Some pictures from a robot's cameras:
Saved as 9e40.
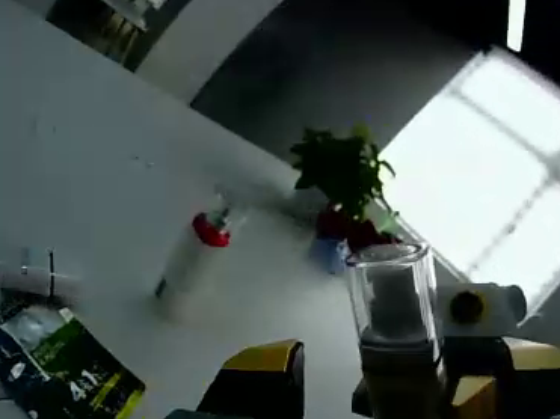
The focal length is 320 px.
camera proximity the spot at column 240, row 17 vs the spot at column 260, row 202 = spot at column 260, row 202
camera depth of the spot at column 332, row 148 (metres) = 1.0
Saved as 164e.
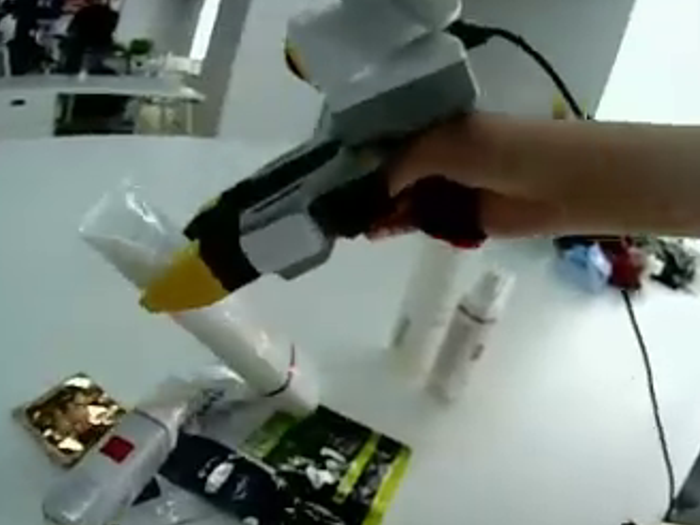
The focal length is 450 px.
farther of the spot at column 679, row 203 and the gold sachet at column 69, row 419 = gold sachet at column 69, row 419
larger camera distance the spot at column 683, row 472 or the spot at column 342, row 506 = spot at column 683, row 472
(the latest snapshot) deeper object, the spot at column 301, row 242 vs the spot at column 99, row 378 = spot at column 99, row 378
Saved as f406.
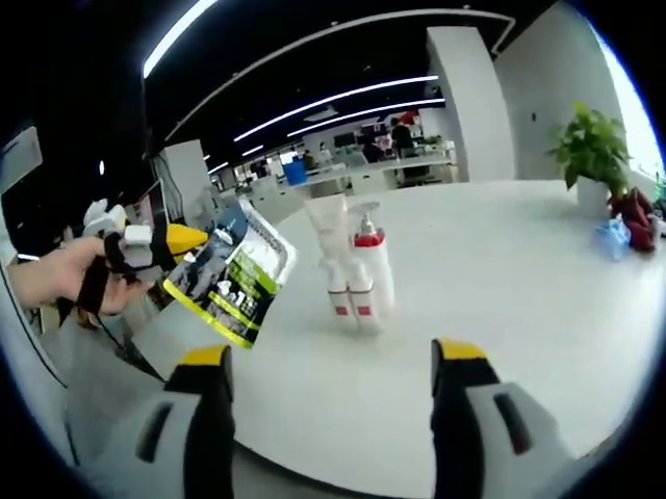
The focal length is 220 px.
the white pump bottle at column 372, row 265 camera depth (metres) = 0.3
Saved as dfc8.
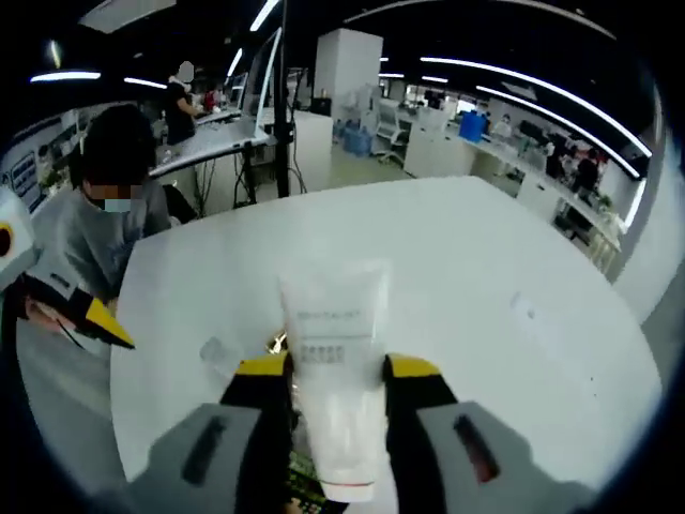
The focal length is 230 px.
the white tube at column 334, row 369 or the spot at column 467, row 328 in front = white tube at column 334, row 369
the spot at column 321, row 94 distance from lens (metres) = 3.6
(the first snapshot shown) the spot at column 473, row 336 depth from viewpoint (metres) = 0.2
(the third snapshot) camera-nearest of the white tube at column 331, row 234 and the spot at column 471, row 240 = white tube at column 331, row 234
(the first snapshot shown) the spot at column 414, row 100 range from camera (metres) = 2.3
